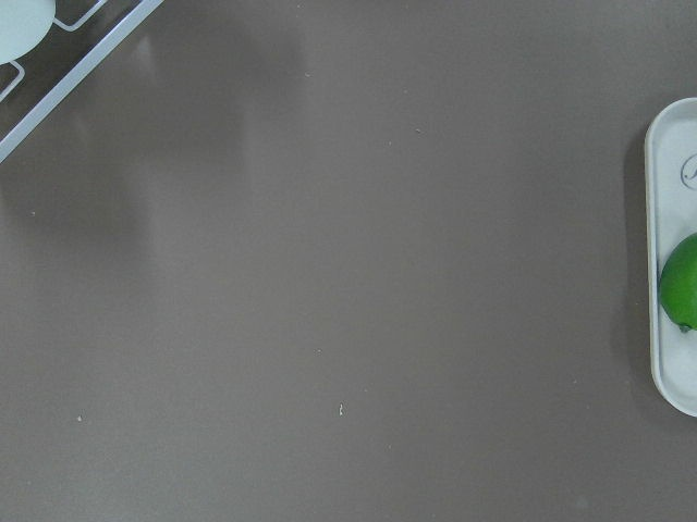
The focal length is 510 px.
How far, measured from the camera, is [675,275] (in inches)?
12.83

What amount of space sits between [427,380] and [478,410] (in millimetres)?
41

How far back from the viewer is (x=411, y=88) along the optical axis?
366 mm

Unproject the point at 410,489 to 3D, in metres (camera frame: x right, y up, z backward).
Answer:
(0.043, -0.158, -0.354)

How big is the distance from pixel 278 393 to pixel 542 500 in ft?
0.654

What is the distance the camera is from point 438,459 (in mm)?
355

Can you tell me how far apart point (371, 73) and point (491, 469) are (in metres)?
0.294

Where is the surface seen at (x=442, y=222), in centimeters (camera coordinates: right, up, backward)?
(6.7, 3.0, -36.2)

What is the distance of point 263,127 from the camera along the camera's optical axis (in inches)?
14.45

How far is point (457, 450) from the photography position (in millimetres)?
355

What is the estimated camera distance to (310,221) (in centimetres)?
36.3

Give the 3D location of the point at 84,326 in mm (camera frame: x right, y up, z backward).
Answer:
(-190, -45, -363)

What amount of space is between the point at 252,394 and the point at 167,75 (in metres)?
0.239

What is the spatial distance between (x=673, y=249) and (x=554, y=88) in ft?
0.463

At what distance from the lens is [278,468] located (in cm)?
35.6

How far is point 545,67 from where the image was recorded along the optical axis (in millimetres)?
365

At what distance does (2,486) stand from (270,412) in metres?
0.200

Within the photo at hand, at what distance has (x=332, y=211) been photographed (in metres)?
0.363
